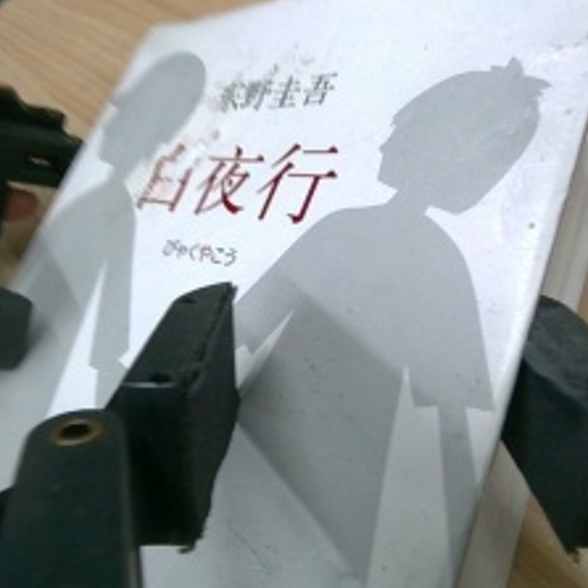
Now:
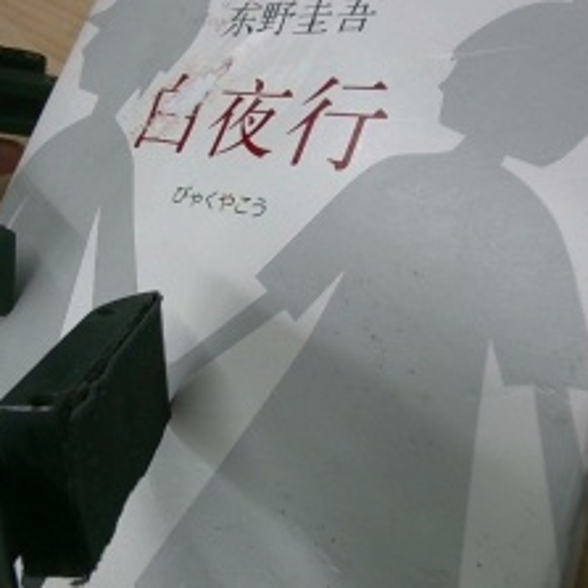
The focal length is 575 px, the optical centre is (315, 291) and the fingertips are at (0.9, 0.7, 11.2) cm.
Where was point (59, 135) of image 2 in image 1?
[76, 200]
